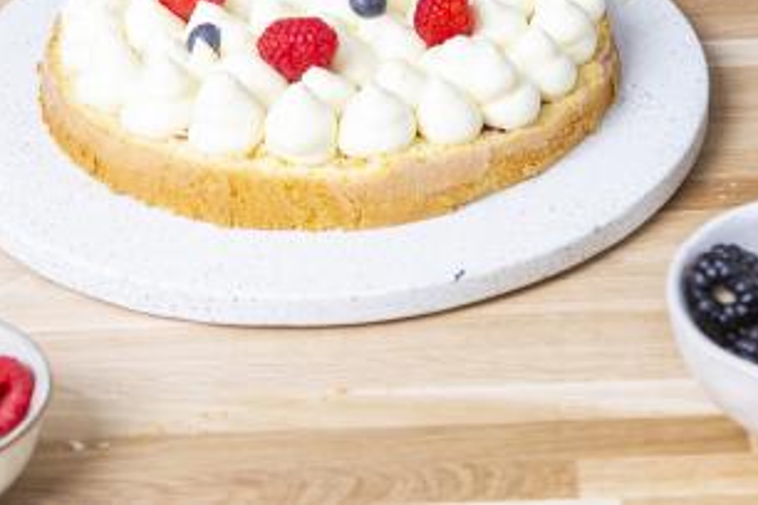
The depth at the raspberry near (298,45) is 1.23 m.
Straight-line distance, the cake crust near (333,179) to the raspberry near (298,45): 0.06 m.
From where the picture was taken, the surface at (692,30) is about 1.34 m away.
In camera coordinates, the white cake stand has a depth of 1.19 m.
The cake crust sits 1.20 m from the camera.
